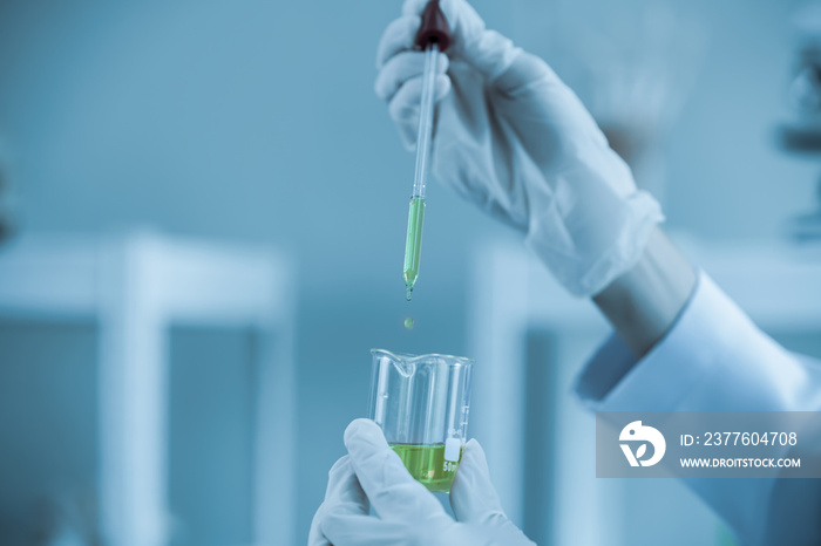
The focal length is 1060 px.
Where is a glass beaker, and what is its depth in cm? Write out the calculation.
Pixel: (422, 411)
Edge pixels: (408, 355), (445, 492)
Size in pixels = √((445 − 408)² + (492 − 355)²) = 142 px
Actual size ≈ 5.9 cm
Depth = focal length × actual size ÷ size in pixels = 1060 × 5.9 ÷ 142 = 44.0 cm
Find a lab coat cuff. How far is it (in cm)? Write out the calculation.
Pixel: (653, 368)
Edge pixels: (590, 408), (718, 289)
Size in pixels = √((718 − 590)² + (408 − 289)²) = 175 px
Actual size ≈ 8.9 cm
Depth = focal length × actual size ÷ size in pixels = 1060 × 8.9 ÷ 175 = 53.9 cm
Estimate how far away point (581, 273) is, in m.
0.54
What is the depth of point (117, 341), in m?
0.65
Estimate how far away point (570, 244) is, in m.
0.54
